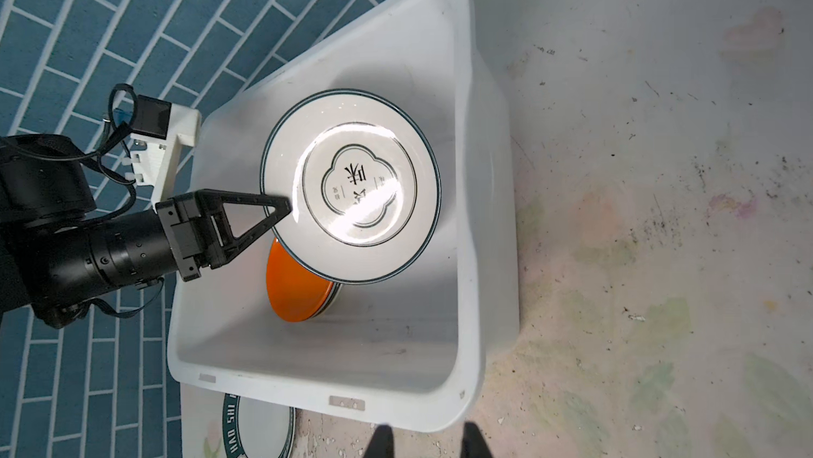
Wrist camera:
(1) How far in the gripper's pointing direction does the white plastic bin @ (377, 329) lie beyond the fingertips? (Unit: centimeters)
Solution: 28.6 centimeters from the fingertips.
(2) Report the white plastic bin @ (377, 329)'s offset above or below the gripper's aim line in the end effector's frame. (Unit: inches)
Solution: It's 8.3 inches down in the gripper's frame.
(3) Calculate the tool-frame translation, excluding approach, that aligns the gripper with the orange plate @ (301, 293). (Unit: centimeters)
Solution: Shift 15.5 centimeters to the left and 20.1 centimeters down.
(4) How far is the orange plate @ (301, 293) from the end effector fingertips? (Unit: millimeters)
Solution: Estimated at 428 millimeters.
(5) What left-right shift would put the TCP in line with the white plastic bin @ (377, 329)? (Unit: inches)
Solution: 1.9 inches to the left.
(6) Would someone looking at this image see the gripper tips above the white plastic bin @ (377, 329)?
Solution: No.
